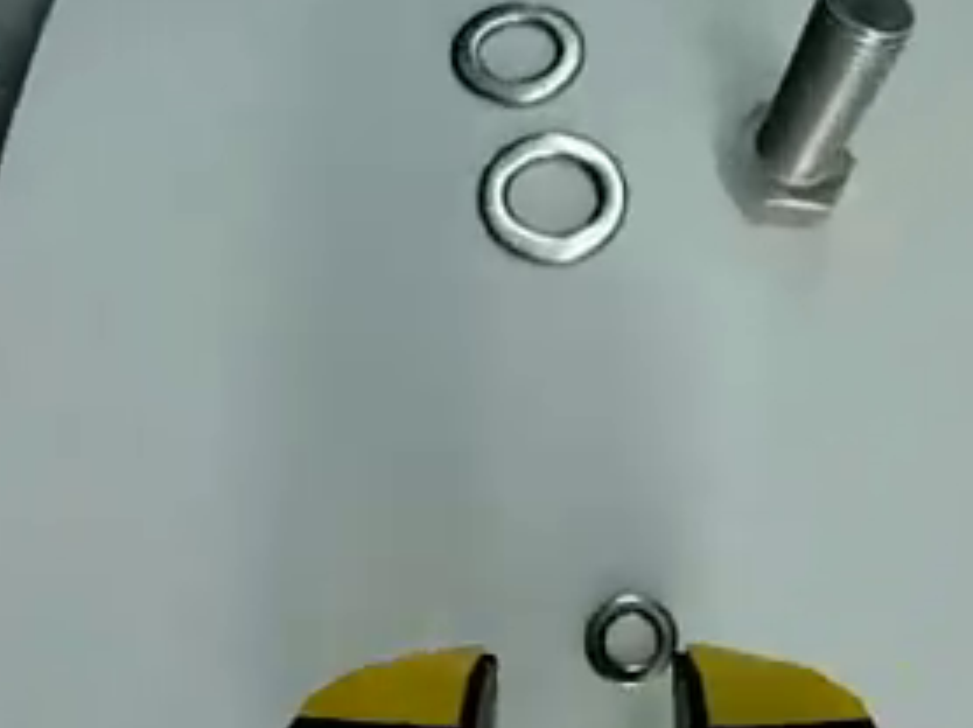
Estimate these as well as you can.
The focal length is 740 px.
Width-wise, the small metal washer at pixel (516, 89) comes in at 3.5 cm.
The small metal washer at pixel (516, 89) sits 18.8 cm from the camera.
